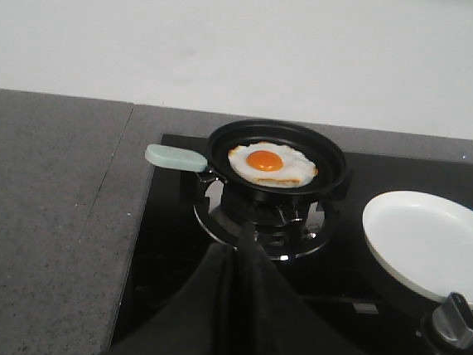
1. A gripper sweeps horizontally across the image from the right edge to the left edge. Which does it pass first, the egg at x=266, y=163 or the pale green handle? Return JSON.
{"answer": "the egg"}
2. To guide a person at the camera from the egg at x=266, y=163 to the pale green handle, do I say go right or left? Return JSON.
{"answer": "left"}
